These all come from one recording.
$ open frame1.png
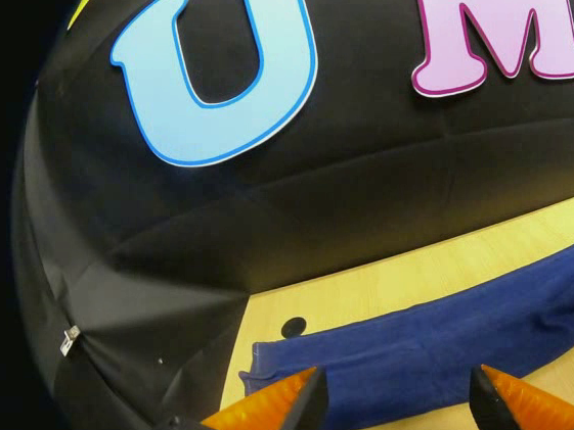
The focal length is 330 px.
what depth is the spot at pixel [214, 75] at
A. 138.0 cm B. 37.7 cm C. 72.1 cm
B. 37.7 cm
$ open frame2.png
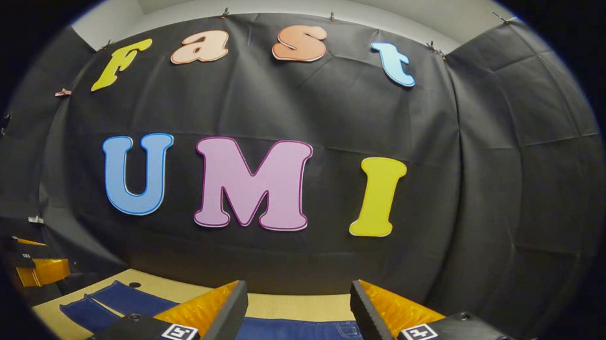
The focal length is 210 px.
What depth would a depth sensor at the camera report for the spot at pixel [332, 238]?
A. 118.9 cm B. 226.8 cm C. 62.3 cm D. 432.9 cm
C. 62.3 cm
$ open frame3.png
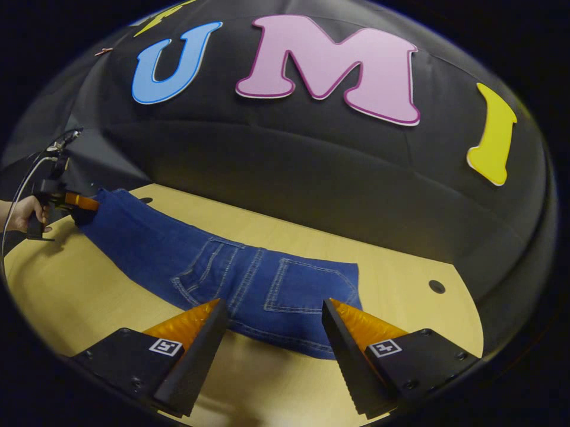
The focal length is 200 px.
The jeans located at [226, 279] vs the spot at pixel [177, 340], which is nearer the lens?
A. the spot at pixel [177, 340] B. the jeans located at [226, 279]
A. the spot at pixel [177, 340]
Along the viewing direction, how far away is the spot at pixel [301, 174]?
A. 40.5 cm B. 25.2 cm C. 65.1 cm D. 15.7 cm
A. 40.5 cm
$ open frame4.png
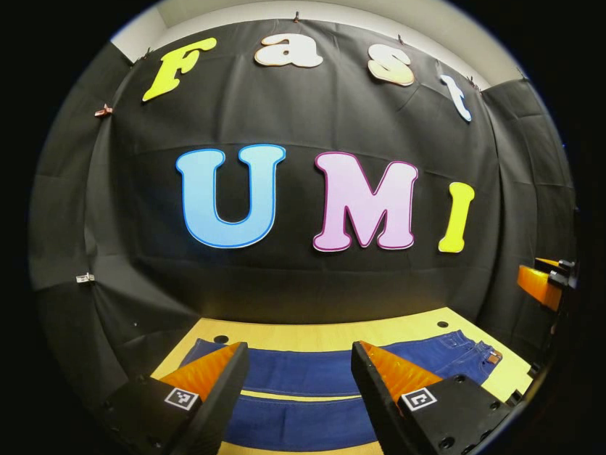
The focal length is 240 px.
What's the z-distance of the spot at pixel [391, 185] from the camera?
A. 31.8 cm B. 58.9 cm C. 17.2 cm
B. 58.9 cm
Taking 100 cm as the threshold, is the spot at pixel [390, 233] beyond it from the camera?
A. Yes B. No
B. No
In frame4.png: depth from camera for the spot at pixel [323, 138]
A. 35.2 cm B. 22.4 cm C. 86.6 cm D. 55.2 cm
D. 55.2 cm
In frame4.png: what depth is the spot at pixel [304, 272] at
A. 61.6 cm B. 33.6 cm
A. 61.6 cm
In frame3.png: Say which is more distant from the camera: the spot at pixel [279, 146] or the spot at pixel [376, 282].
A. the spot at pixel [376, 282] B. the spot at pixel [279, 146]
B. the spot at pixel [279, 146]
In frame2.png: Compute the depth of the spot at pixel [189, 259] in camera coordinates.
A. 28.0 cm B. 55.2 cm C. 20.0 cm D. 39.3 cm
B. 55.2 cm
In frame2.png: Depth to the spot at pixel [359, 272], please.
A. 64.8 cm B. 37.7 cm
A. 64.8 cm
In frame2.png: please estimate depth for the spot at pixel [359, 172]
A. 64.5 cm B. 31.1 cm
A. 64.5 cm
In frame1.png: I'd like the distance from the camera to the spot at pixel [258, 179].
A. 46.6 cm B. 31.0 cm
A. 46.6 cm
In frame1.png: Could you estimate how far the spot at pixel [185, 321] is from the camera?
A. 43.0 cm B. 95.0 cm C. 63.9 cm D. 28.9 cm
C. 63.9 cm
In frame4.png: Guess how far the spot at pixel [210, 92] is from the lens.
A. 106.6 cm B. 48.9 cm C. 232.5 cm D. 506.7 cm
B. 48.9 cm
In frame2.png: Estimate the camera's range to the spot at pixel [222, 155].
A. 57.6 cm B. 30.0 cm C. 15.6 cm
A. 57.6 cm
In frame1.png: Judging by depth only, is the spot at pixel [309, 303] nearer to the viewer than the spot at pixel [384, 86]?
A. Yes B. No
B. No
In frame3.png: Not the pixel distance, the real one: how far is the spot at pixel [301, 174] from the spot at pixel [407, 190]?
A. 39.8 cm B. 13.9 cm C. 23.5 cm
C. 23.5 cm
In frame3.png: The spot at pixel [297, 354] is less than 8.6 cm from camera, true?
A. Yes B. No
B. No
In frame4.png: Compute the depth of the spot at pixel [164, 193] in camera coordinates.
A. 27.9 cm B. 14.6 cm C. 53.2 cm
C. 53.2 cm
